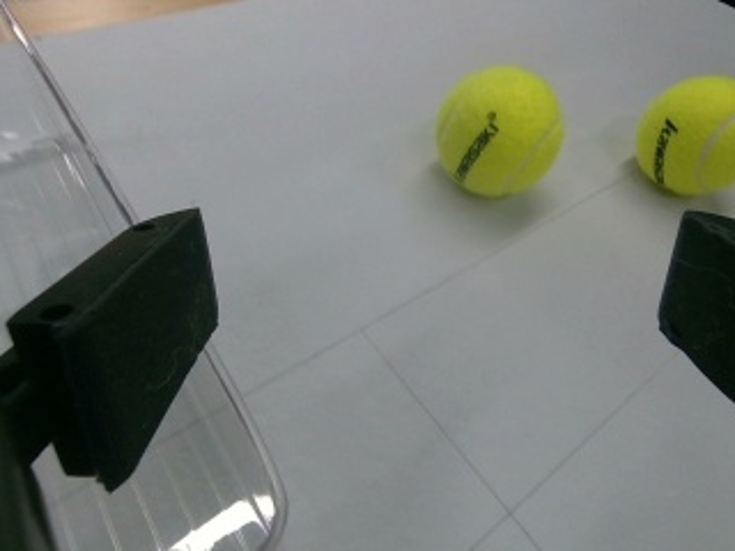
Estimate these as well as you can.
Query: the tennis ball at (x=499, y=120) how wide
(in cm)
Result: ~6 centimetres
